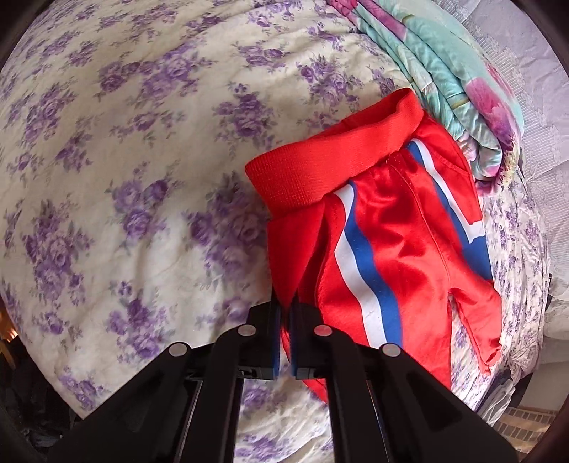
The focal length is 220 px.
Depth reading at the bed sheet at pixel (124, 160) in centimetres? 11.7
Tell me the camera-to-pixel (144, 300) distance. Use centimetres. 11.7
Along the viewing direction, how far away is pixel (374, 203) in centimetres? 14.7
